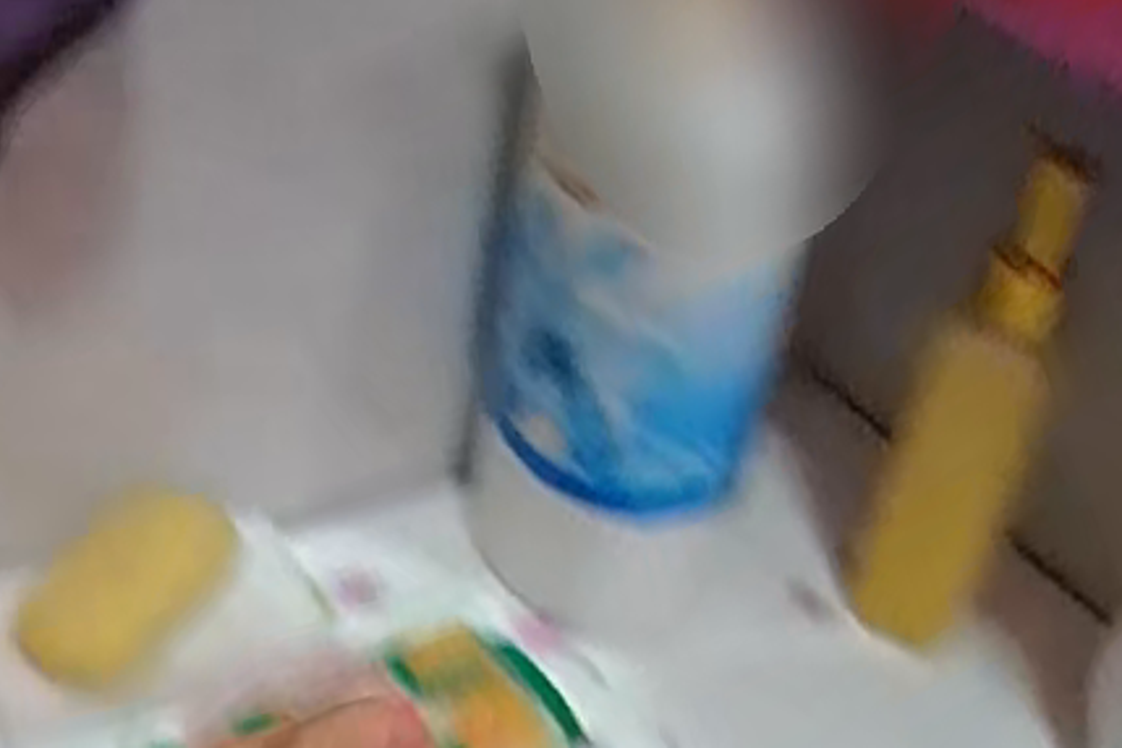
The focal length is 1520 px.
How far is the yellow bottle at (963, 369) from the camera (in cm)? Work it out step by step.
Edges: (1066, 146), (894, 640)
Real size: about 16.6 cm
Size in pixels = sqrt((1066 - 894)^2 + (640 - 146)^2) = 523 px
Depth = focal length * real size / size in pixels = 1520 * 16.6 / 523 = 48.2 cm
